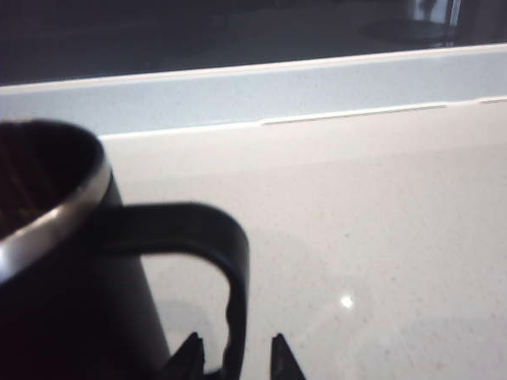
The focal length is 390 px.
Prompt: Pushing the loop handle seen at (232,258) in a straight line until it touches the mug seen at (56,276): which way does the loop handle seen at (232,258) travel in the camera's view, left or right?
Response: left

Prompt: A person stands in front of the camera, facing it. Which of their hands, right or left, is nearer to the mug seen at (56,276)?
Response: right

